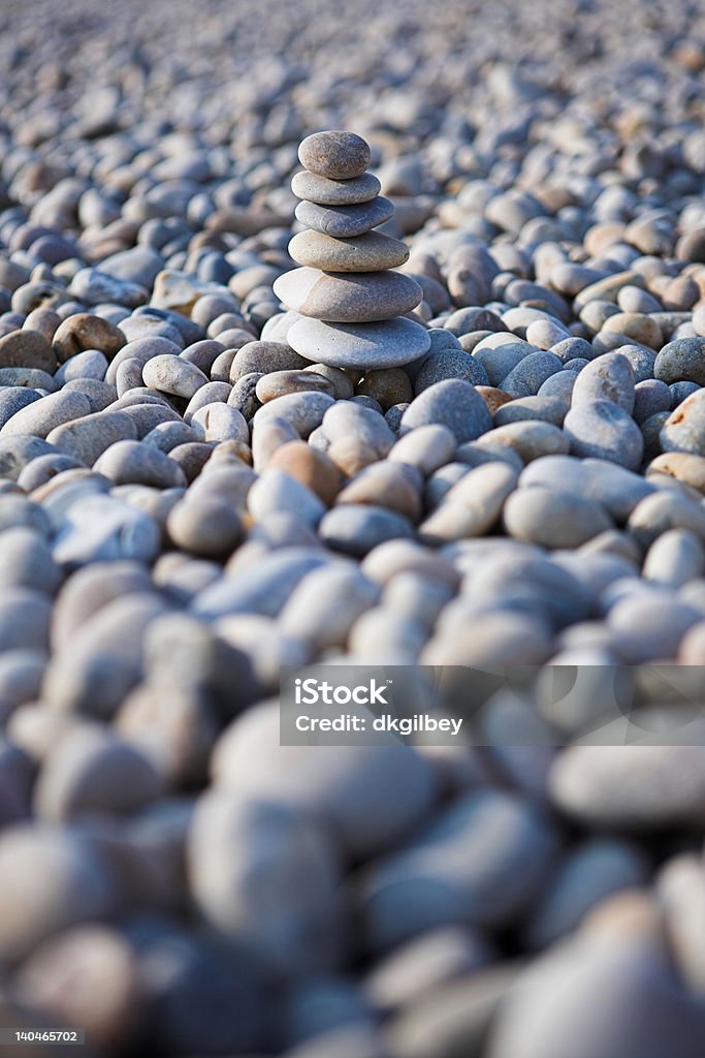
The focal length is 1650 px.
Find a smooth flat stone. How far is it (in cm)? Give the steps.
Position in the image: (348, 294)
Edge pixels: (274, 291), (421, 298)
Apparent size = √((421 - 274)² + (298 - 291)²) = 147 px
Actual size ≈ 9.7 cm
Depth = focal length · actual size / apparent size = 1650 · 9.7 / 147 = 108.9 cm
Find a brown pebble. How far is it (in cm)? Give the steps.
Position in the image: (291, 384)
Edge pixels: (255, 387), (331, 382)
Apparent size = √((331 - 255)² + (387 - 382)²) = 76 px
Actual size ≈ 4.9 cm
Depth = focal length · actual size / apparent size = 1650 · 4.9 / 76 = 106.4 cm
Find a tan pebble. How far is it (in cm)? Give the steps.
Position in the image: (387, 488)
Edge pixels: (346, 485), (420, 491)
Apparent size = √((420 - 346)² + (491 - 485)²) = 74 px
Actual size ≈ 4.1 cm
Depth = focal length · actual size / apparent size = 1650 · 4.1 / 74 = 91.4 cm
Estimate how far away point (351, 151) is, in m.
1.07
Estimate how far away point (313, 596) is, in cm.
81.4
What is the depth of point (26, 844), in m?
0.69
